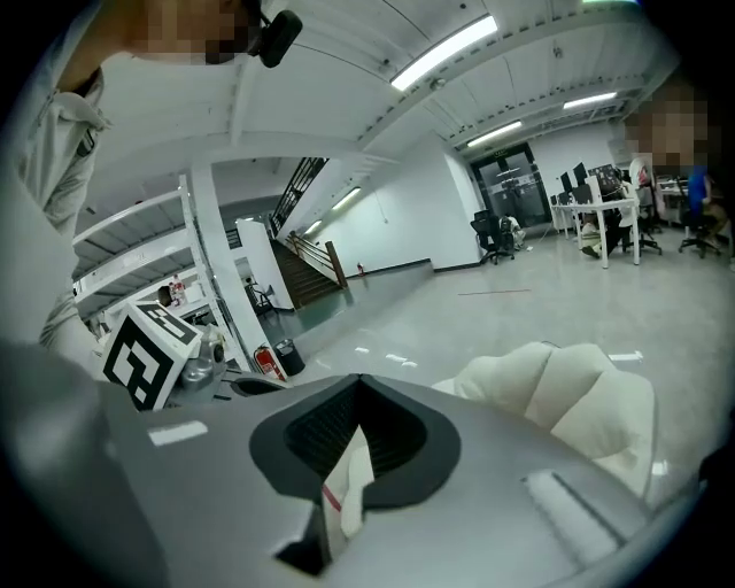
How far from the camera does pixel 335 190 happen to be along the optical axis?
3.959m

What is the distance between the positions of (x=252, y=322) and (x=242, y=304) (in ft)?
0.596

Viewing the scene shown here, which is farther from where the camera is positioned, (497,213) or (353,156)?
(497,213)

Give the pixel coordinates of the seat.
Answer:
(562,391)

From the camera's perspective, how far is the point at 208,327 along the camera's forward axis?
94.4 cm

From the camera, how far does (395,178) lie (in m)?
3.559

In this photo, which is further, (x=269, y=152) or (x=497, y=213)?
(x=497, y=213)

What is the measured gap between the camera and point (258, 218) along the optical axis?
6796mm

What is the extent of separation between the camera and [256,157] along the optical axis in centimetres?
168.9

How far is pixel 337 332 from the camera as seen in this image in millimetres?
2164

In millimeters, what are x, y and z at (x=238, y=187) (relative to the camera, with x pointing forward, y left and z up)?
(5335, 4982, 3992)

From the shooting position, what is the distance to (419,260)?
3.932 m

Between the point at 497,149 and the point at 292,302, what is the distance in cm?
630.2

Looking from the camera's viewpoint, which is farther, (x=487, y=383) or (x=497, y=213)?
(x=497, y=213)

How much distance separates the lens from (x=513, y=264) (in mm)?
2379

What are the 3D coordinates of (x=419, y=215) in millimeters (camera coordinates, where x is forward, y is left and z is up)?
(3522, -1187, 1615)

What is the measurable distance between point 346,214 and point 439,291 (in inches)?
150.03

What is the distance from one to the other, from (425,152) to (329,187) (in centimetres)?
227.7
